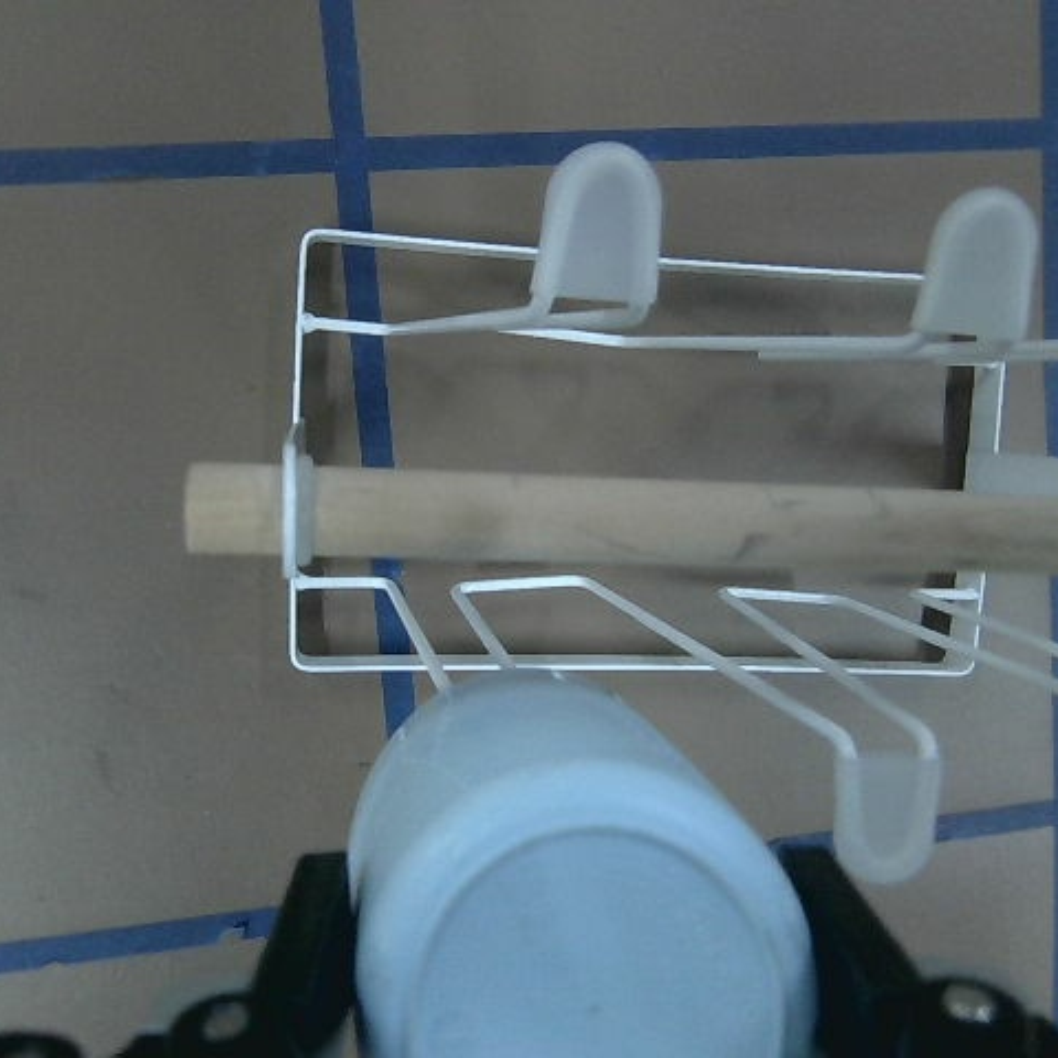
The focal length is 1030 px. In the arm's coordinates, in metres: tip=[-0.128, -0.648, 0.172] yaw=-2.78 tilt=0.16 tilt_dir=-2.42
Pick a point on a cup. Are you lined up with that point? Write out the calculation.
Cup: at (578, 882)
Where the gripper would land: (560, 898)
Gap right in the image ≈ -0.005 m
Gap up in the image ≈ 0.017 m
Image right, in the arm's axes = (cos(yaw), sin(yaw)) = (cos(-2.78), sin(-2.78)) = (-0.935, -0.354)
Image up, in the arm's axes = (-sin(yaw), cos(yaw)) = (0.354, -0.935)
Move = gap right × image right + gap up × image up = -0.005 × (-0.935, -0.354) + 0.017 × (0.354, -0.935) = (0.011, -0.014) m
New position = tip + move = (-0.128, -0.648) + (0.011, -0.014) = (-0.117, -0.662) m
Length of the move = √(0.011² + (-0.014)²) = 0.018 m
Lined up (within 0.02 m)? 0.018 < 0.02, so yes
